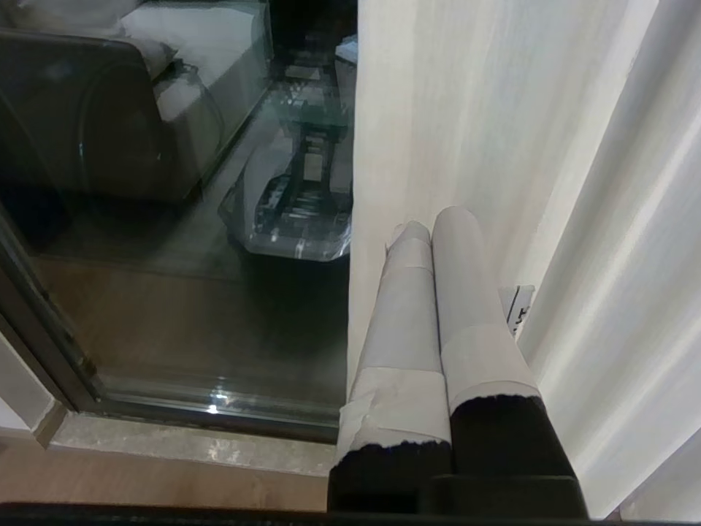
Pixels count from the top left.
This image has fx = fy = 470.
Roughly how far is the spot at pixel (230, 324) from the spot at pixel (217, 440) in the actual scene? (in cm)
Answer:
Approximately 40.6cm
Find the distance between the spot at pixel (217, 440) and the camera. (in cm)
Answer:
Approximately 116.2cm
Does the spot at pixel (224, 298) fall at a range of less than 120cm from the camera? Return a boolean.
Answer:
True
